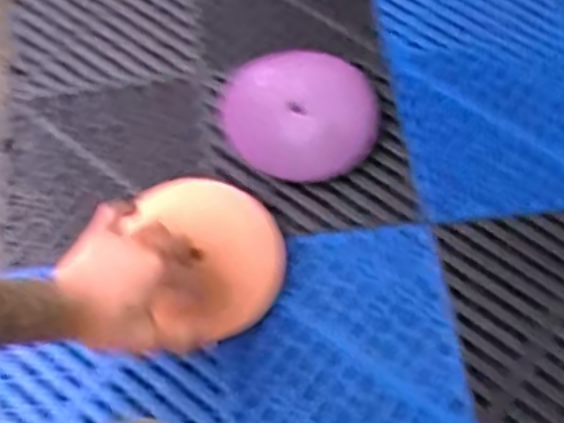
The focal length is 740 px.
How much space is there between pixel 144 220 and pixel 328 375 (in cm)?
20.6

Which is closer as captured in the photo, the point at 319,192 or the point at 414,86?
the point at 319,192

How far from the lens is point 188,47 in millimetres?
799

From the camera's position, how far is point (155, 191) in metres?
0.680

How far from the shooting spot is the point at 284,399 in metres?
0.628

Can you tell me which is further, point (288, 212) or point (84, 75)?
point (84, 75)

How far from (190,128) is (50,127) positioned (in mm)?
143

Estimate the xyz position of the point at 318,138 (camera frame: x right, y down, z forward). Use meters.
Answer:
(0.035, -0.072, 0.730)

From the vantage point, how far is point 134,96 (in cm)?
76.9

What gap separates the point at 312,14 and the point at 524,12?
0.238 metres

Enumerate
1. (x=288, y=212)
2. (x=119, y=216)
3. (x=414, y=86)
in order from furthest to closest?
(x=414, y=86) → (x=288, y=212) → (x=119, y=216)

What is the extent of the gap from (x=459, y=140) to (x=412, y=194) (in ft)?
0.266

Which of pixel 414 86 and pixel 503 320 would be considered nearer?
pixel 503 320

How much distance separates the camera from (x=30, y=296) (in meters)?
0.499

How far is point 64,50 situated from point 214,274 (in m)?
0.318

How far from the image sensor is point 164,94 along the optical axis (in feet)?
2.540

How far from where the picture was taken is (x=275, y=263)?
66.6 cm

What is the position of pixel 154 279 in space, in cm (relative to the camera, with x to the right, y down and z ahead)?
(-9.6, 5.1, 56.2)

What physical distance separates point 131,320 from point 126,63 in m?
0.342

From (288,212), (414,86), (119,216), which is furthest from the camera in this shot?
(414,86)

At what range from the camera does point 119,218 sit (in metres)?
0.627

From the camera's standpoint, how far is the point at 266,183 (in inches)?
27.72

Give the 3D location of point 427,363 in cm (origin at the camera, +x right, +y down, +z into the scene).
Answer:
(12.5, 13.0, 63.9)
